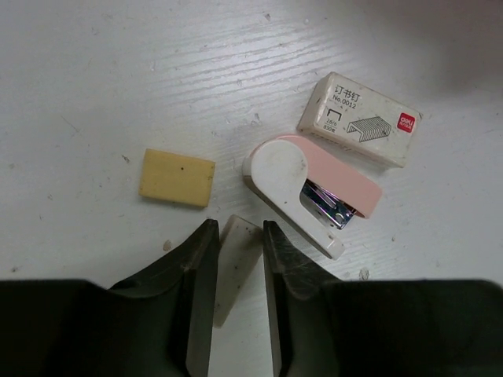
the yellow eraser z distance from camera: 6 in.
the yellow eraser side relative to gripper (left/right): Left.
